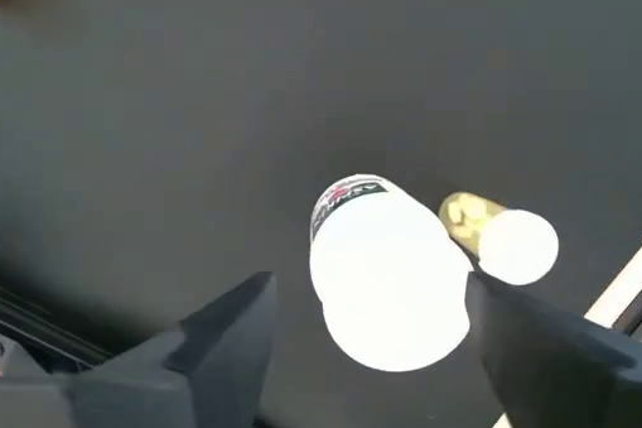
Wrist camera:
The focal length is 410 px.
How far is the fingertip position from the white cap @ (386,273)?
Around 0.8 centimetres
